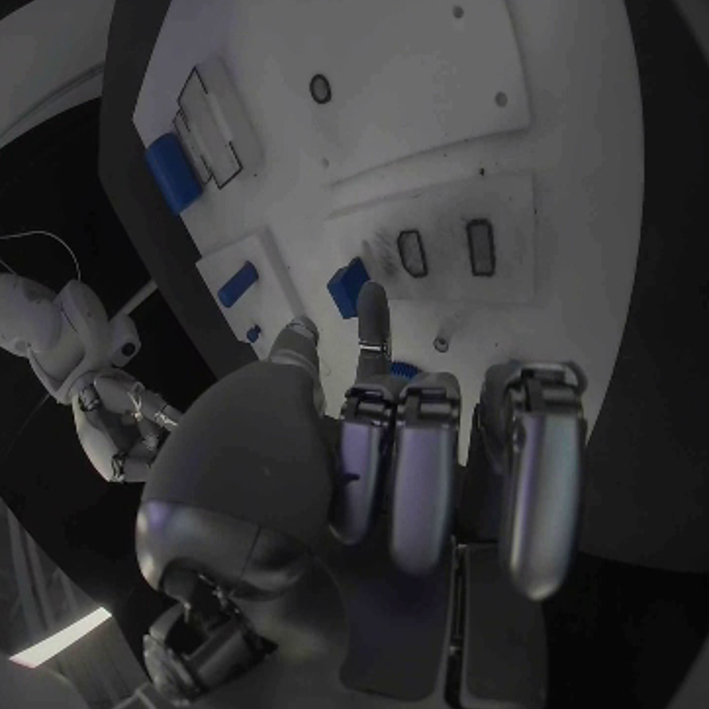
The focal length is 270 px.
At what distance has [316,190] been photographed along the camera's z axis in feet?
0.533

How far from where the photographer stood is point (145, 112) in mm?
182

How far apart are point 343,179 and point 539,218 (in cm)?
10.7

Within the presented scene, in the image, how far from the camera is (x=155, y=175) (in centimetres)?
18.2

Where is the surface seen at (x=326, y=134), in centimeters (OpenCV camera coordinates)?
(-1.3, -9.5, 12.5)

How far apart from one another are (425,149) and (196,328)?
56.7cm

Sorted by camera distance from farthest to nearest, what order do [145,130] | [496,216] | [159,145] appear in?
1. [145,130]
2. [159,145]
3. [496,216]

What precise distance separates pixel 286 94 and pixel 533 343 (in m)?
0.184

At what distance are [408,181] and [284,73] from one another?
0.269 ft

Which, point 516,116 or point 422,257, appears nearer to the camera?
point 516,116

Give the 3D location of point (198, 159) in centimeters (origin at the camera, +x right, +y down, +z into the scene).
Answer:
(-12.6, -13.2, 17.7)

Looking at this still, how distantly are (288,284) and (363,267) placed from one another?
91 millimetres

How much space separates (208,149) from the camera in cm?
15.8

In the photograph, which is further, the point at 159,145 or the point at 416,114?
the point at 159,145

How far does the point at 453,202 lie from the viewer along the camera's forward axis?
0.116 metres

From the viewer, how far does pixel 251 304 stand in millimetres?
272

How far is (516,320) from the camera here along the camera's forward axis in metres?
0.141

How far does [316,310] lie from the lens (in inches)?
9.58

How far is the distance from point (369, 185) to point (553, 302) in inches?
4.45

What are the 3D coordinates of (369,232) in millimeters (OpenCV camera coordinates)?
(9, -57, 151)

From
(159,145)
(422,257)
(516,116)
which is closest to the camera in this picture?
(516,116)

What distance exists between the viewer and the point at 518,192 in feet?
0.316
